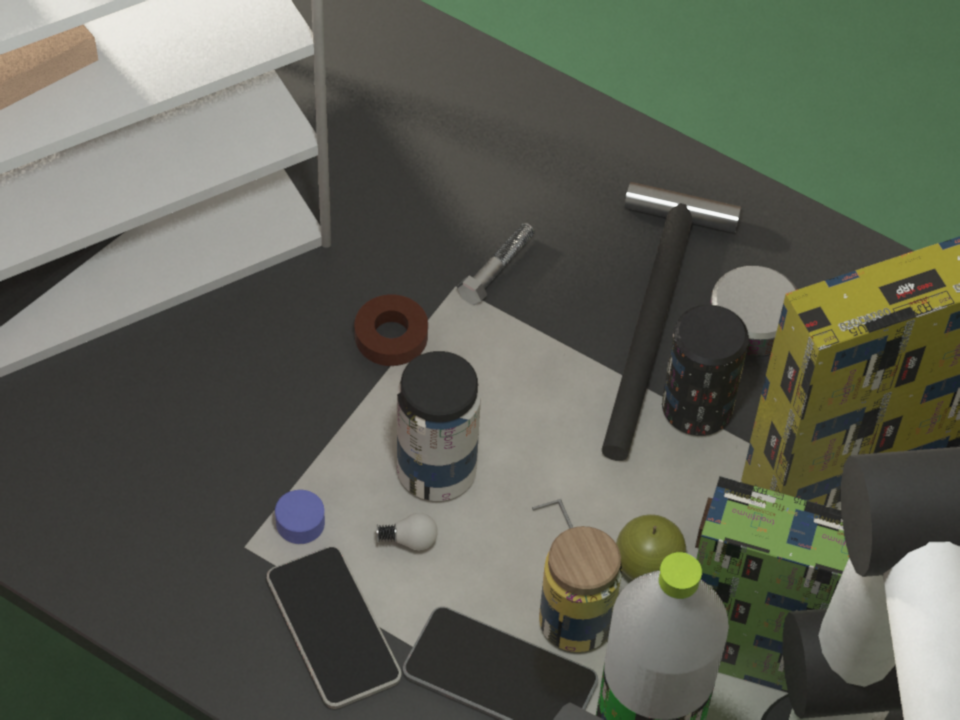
**Question:** Report the depth value at the bottle seen at (663,646). [centimetres]
**Answer:** Its depth is about 172 centimetres.

**Question:** Estimate the camera's range to the spot at (727,351). [centimetres]
**Answer:** Approximately 203 centimetres.

**Question:** does the camera sit more than 380 centimetres from the spot at (790,434)
Write 1 for yes and 0 for no.
**Answer:** 0

**Question:** Please determine how far apart the spot at (790,434) and the bulb seen at (411,531) are. [centimetres]
**Answer:** ~34 centimetres

**Question:** Camera distance of the bulb seen at (411,531)? [centimetres]
**Answer:** Estimated at 202 centimetres.

**Question:** What depth does the camera see the phone seen at (495,669) at? [centimetres]
**Answer:** Depth: 197 centimetres.

